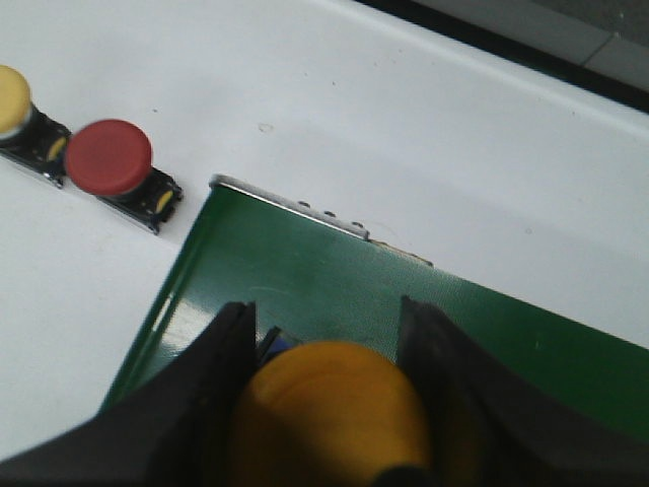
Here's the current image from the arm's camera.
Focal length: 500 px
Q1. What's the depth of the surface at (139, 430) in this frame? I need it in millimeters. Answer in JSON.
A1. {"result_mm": 69}

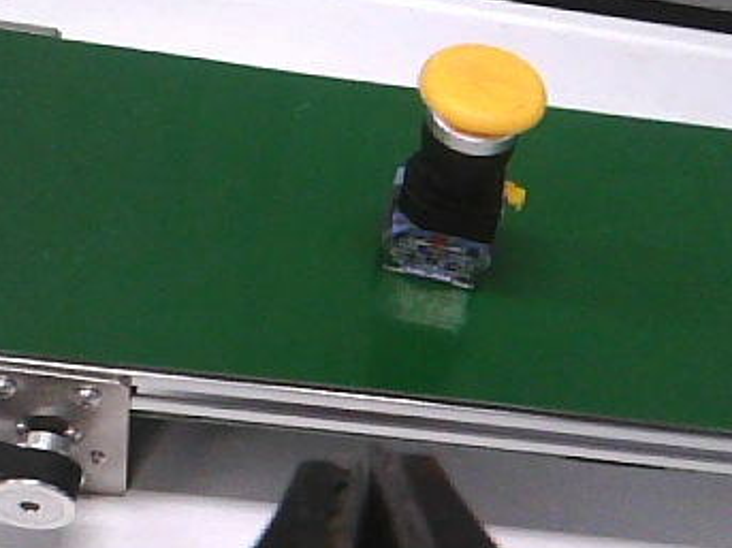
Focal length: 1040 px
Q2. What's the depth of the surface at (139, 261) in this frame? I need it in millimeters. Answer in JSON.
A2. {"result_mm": 337}

